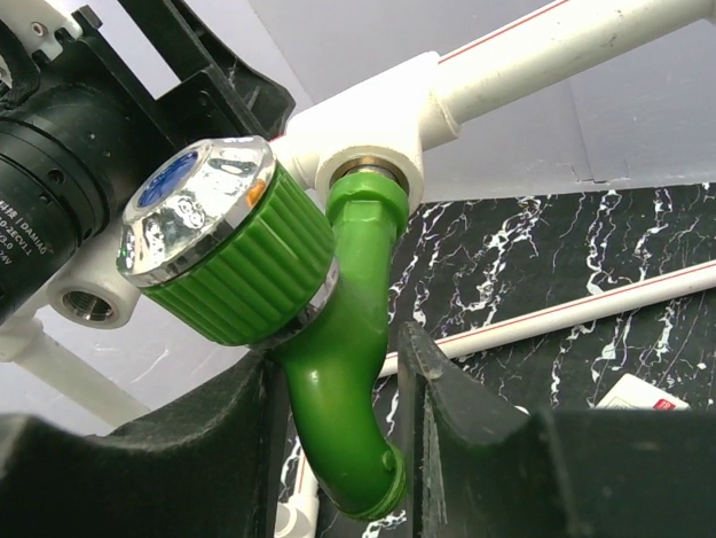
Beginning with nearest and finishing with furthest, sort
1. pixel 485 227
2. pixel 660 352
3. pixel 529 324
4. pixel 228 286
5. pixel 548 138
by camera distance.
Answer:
pixel 228 286 < pixel 660 352 < pixel 529 324 < pixel 548 138 < pixel 485 227

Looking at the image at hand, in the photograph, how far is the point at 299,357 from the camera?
0.109m

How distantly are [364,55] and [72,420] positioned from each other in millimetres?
595

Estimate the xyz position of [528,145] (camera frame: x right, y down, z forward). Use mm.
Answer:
(234, -169, 674)

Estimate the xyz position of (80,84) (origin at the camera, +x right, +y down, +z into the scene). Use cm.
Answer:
(-12.0, -8.0, 21.9)

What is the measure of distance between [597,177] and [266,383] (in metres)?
0.663

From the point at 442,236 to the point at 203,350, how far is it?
15.14 inches

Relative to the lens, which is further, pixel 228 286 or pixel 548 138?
pixel 548 138

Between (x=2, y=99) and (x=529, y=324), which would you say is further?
(x=529, y=324)

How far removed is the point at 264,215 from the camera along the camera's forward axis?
0.089m

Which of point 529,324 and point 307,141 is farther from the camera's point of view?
point 529,324

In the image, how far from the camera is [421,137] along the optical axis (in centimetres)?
17.9

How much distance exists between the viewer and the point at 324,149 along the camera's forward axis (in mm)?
181

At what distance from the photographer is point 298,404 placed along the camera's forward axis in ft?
0.360

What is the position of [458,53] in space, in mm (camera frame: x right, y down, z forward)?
(37, -78, 179)

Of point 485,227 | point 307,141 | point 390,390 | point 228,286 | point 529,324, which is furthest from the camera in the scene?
point 485,227

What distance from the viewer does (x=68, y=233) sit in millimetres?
196

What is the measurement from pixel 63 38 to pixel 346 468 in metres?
0.210

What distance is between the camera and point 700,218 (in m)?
0.542

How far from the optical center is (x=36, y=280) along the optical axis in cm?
18.8

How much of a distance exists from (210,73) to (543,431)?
0.730 ft

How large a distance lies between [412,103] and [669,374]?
0.409 metres

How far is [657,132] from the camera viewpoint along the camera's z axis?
573 mm
